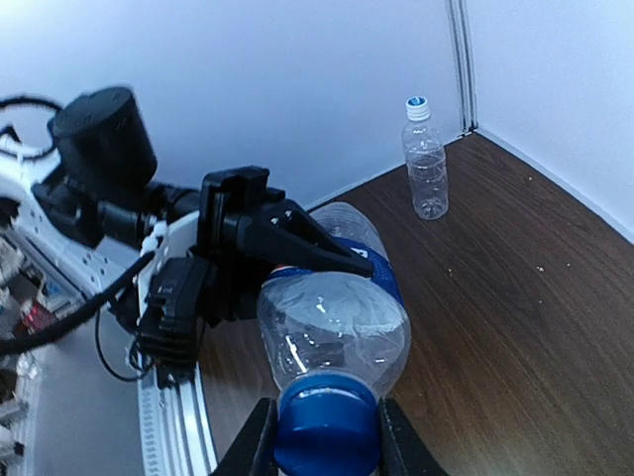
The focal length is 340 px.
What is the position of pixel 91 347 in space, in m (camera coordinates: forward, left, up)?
(0.558, 0.478, -0.231)

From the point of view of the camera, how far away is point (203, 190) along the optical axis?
0.582 feet

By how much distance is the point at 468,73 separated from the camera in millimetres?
640

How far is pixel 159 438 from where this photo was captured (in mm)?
394

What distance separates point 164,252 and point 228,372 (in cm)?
36.9

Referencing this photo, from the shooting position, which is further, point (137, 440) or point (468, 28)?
point (468, 28)

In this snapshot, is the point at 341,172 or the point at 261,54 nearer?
the point at 261,54

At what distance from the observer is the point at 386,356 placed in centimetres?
12.0

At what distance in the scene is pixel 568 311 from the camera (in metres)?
0.36

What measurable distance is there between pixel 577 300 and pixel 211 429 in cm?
53.9

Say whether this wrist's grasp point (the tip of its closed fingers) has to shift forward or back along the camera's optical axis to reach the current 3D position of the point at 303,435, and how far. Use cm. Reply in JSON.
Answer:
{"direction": "back", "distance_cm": 1.7}

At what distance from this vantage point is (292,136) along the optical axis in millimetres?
627

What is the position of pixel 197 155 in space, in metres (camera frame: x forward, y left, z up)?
(0.579, 0.229, 0.148)

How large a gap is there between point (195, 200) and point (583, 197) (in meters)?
0.62

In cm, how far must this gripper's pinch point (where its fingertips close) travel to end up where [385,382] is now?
3.3

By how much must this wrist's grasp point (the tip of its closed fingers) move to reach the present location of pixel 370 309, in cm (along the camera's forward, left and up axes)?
(4.4, -1.9, 2.4)

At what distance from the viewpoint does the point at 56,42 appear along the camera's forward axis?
358mm

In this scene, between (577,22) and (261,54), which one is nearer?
(577,22)

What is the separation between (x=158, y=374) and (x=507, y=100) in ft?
2.69

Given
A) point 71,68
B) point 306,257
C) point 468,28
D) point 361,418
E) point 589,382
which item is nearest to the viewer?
point 361,418

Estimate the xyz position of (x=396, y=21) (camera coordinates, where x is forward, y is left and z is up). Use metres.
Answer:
(0.548, -0.144, 0.414)

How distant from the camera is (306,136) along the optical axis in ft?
2.09

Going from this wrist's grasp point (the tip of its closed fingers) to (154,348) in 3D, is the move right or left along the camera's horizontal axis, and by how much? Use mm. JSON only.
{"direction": "left", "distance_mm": 67}

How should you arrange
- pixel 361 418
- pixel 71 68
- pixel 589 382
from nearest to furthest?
pixel 361 418 → pixel 589 382 → pixel 71 68

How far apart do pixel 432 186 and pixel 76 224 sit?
467mm

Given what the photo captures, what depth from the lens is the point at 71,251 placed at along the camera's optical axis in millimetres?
378

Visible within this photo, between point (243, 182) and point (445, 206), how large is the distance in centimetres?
43.3
